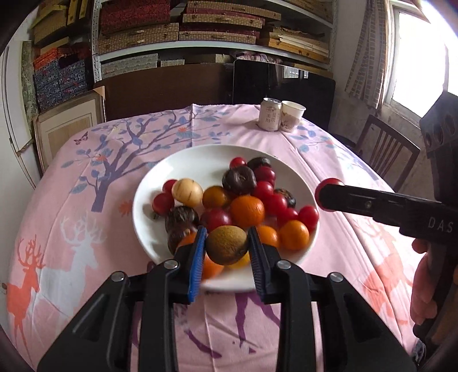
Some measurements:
Operator: From the camera's view, which side of the yellowish fruit at (186, 191) should you push, left or right, to slide it toward the red tomato at (309, 216)?
Robot: Left.
Operator: From the camera's viewpoint, on which side of the paper cup is the yellowish fruit at (186, 191) located: left or right?
Robot: Left.
Operator: Towing the red tomato at (309, 216) and the paper cup away from the lens together, is the red tomato at (309, 216) the trailing one?
Robot: Yes.
